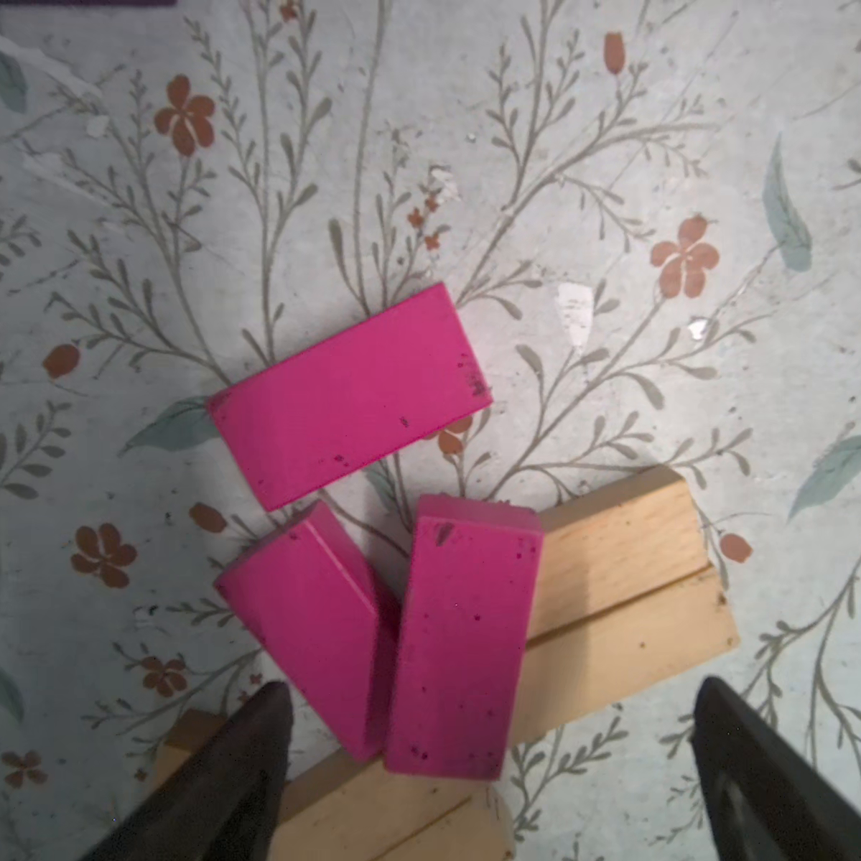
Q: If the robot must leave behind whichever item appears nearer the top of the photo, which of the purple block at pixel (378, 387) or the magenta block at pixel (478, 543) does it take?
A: The magenta block
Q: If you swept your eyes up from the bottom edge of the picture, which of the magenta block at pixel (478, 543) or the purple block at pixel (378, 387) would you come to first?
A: The magenta block
